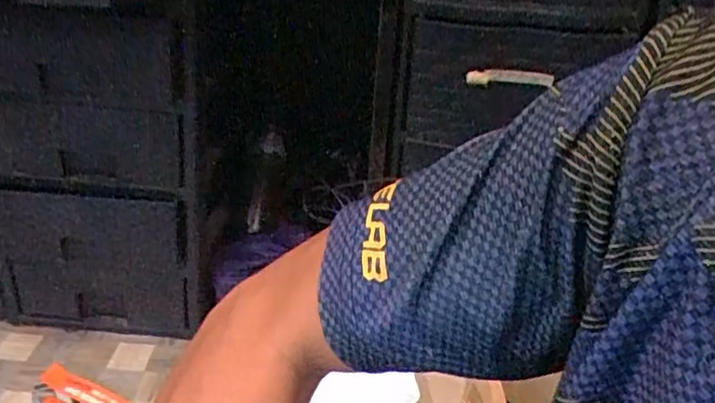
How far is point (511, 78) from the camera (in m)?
0.842
